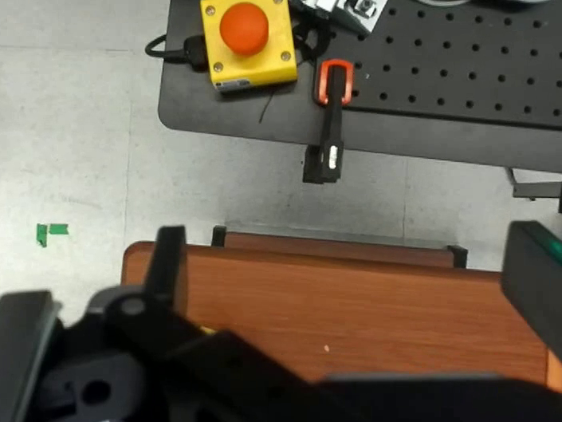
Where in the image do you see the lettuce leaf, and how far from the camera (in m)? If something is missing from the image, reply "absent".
absent
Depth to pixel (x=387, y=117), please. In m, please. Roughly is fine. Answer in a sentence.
The camera sees pixel (x=387, y=117) at a depth of 0.54 meters.
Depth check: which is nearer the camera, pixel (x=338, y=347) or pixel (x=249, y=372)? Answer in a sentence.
Of the two, pixel (x=338, y=347) and pixel (x=249, y=372), the one nearest the camera is pixel (x=249, y=372).
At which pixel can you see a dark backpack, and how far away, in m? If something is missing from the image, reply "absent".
absent
